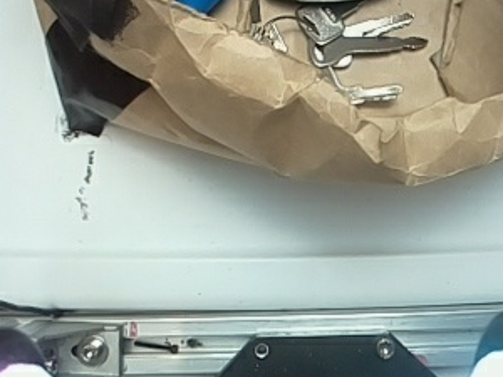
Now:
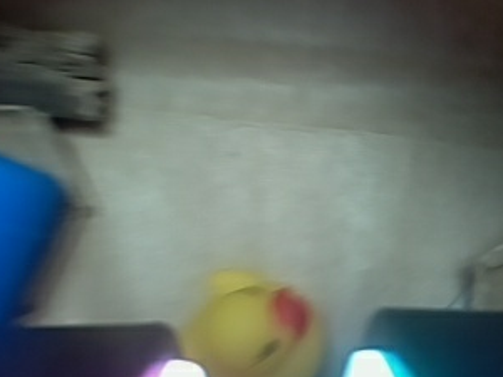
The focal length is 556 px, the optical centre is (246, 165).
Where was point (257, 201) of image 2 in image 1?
out of view
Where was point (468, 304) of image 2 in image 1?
out of view
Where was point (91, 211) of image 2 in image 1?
out of view
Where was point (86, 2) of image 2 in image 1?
out of view
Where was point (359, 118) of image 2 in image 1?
out of view
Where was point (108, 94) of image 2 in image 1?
out of view
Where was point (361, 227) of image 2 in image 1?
out of view
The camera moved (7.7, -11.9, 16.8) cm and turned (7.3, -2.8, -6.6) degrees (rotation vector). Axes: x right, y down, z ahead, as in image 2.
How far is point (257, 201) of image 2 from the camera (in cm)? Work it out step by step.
Match in image 1: out of view, so can't triangulate
Estimated depth ~ 13.8 cm
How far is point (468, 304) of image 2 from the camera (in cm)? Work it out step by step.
Match in image 1: out of view, so can't triangulate
Estimated depth ~ 13.0 cm
